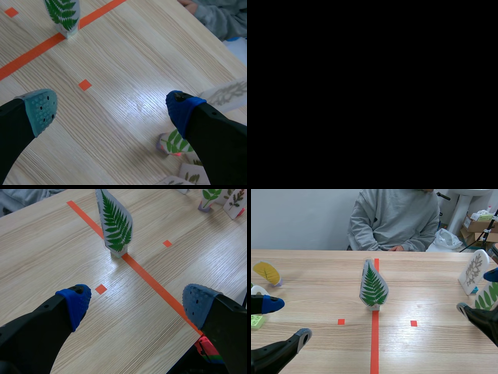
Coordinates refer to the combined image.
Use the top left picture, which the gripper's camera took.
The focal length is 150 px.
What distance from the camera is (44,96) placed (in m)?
0.097

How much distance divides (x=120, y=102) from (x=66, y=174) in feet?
0.530

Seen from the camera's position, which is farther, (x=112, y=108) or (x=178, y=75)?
(x=178, y=75)

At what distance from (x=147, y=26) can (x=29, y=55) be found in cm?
28.7

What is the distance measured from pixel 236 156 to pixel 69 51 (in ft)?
1.070

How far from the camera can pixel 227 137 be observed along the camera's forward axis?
6.9 cm

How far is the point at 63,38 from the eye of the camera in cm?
32.5

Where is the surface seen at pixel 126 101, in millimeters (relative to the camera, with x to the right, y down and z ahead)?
(1, 21, 320)

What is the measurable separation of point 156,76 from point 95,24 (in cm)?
19.0

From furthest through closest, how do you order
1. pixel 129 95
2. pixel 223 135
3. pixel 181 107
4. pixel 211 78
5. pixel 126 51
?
pixel 211 78 → pixel 126 51 → pixel 129 95 → pixel 181 107 → pixel 223 135

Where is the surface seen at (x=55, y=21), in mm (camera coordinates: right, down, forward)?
(-141, -140, 297)

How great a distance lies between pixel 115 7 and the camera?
0.388 m

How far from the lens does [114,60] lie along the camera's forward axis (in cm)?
34.3

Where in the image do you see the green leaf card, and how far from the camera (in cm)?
[175, 141], 26.0 cm

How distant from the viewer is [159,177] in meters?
0.293

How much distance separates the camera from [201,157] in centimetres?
8.6

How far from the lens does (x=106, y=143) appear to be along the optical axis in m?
0.285

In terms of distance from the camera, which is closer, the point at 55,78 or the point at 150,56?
the point at 55,78
